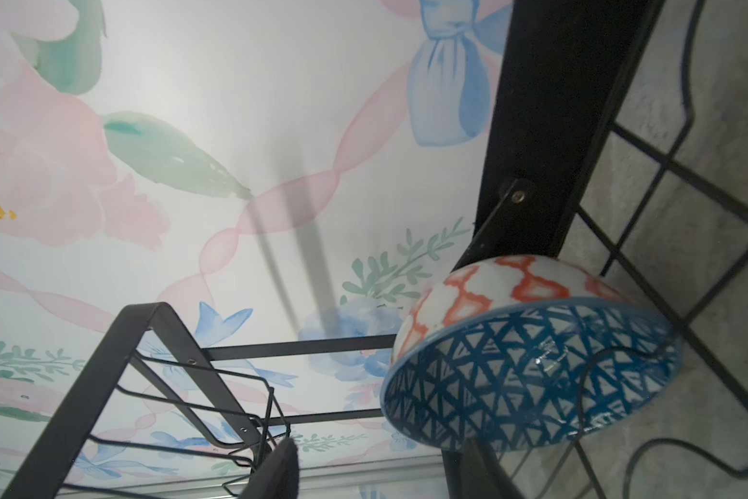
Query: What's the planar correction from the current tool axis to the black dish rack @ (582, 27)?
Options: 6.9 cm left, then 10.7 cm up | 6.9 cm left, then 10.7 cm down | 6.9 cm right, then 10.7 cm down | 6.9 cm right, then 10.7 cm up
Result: 6.9 cm right, then 10.7 cm up
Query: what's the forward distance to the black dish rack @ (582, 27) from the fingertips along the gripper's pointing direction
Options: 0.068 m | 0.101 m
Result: 0.068 m
